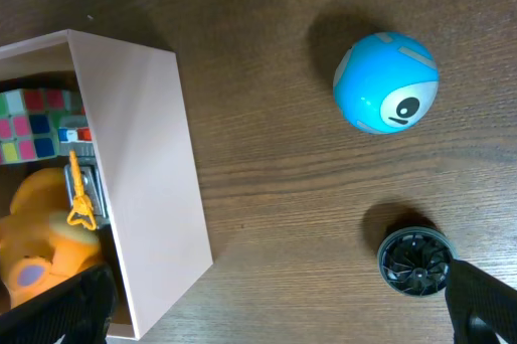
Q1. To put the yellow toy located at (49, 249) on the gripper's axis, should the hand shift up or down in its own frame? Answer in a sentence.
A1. You'd move down.

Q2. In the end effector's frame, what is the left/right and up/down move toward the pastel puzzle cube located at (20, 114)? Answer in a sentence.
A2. Correction is 197 millimetres left and 0 millimetres up.

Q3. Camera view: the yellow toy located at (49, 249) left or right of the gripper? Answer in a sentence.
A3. The answer is left.

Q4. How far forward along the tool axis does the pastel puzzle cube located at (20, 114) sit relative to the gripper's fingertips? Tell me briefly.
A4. Roughly 171 millimetres ahead of the tips.

